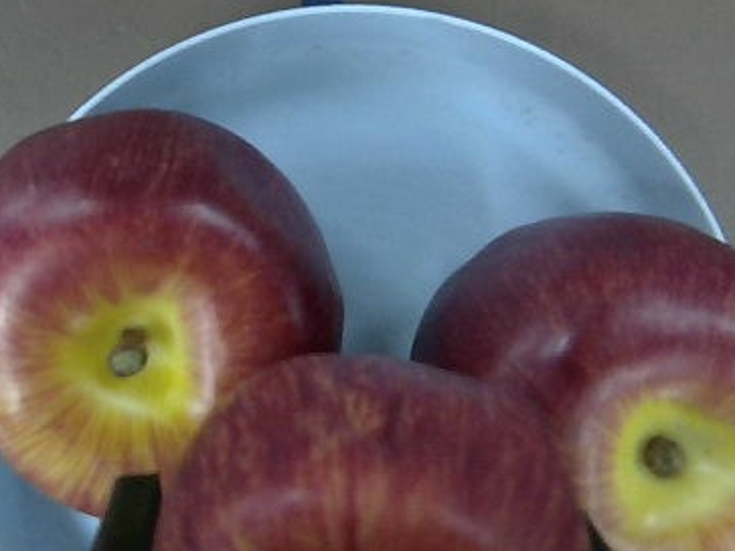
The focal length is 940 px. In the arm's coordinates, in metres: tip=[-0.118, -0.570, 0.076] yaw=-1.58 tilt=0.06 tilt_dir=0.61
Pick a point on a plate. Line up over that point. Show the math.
Plate: at (430, 132)
Where the gripper would land: (324, 393)
Offset right in the picture ≈ 0.025 m
Offset up in the picture ≈ 0.065 m
Picture right, in the arm's axes = (cos(yaw), sin(yaw)) = (cos(-1.58), sin(-1.58)) = (-0.009, -1.000)
Picture up, in the arm's axes = (-sin(yaw), cos(yaw)) = (1.000, -0.009)
Move = offset right × picture right + offset up × picture up = 0.025 × (-0.009, -1.000) + 0.065 × (1.000, -0.009) = (0.065, -0.026) m
Target = tip + move = (-0.118, -0.570) + (0.065, -0.026) = (-0.053, -0.596) m
Distance to move = √(0.065² + (-0.026)²) = 0.070 m
Lined up before the move (within 0.02 m)? 0.070 ≥ 0.02, so no
